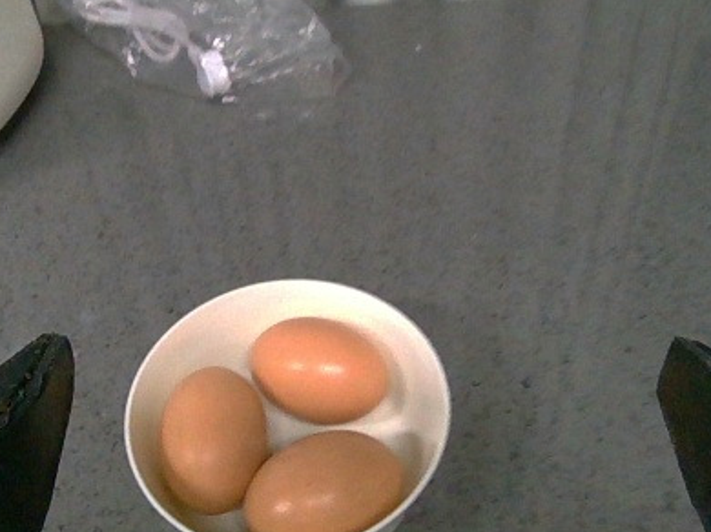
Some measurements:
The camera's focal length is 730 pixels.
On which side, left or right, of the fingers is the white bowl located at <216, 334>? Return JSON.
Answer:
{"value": "left"}
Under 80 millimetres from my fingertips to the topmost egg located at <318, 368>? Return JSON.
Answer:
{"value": false}
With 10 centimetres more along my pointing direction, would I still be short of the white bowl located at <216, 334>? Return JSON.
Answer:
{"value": true}
